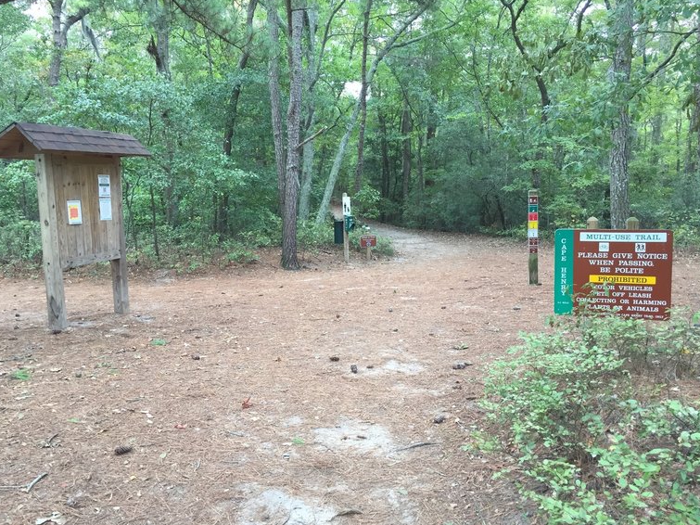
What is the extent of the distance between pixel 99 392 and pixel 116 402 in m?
0.30

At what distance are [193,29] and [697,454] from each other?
8.24 metres

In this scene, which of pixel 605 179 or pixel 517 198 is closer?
pixel 605 179

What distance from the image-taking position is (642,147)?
68.8 feet

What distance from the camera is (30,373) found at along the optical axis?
191 inches

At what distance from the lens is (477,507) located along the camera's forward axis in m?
2.71

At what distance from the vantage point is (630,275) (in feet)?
17.2

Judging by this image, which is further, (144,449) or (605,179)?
(605,179)

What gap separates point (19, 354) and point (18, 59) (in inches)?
541

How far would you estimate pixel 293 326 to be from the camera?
681 cm

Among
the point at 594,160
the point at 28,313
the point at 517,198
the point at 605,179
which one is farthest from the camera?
the point at 517,198

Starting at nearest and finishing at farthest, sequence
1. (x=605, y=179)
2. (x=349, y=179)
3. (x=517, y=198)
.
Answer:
(x=605, y=179), (x=517, y=198), (x=349, y=179)

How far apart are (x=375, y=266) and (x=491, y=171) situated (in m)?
8.84

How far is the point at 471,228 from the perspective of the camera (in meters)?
22.2

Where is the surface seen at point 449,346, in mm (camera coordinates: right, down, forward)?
(1074, 908, 5690)

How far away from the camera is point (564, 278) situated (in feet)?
18.8

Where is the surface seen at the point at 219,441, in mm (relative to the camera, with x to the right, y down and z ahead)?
(-877, 1197, 3523)

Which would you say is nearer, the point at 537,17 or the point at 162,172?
the point at 162,172

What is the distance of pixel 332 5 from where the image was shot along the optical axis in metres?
19.3

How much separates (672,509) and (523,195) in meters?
19.3

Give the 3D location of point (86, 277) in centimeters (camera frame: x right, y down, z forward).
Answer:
(-575, 33, 1145)

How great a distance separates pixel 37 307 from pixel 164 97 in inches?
214

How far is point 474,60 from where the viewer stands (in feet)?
69.1
